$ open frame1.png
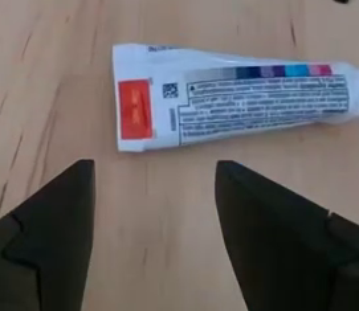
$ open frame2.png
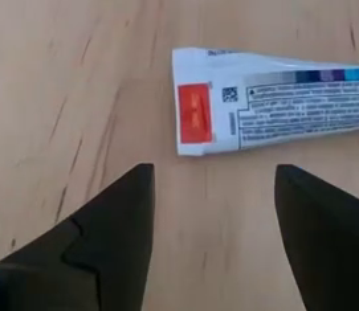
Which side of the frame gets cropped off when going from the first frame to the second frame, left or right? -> right
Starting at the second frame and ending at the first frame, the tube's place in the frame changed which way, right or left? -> left
